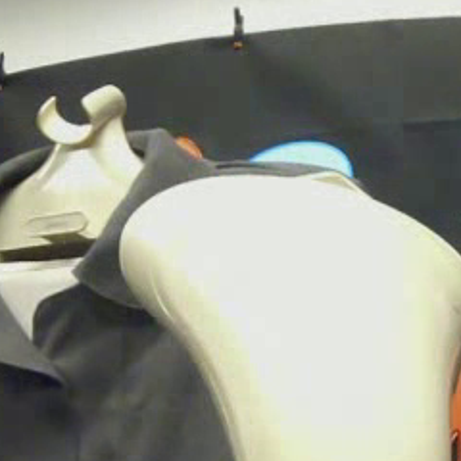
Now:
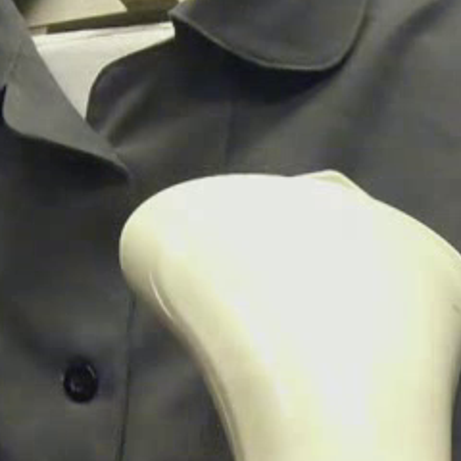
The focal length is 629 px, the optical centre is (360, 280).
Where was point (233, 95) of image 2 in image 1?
[125, 321]
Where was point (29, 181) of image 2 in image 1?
[3, 378]
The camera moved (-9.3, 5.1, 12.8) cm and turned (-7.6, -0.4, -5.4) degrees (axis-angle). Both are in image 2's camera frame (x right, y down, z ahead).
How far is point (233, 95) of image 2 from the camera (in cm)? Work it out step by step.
Same point in image 1: (125, 321)
Lens distortion: too large to triangulate
Depth ≈ 23.7 cm
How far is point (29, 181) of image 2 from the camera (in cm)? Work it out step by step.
Same point in image 1: (3, 378)
Lens distortion: too large to triangulate
Depth ≈ 23.1 cm
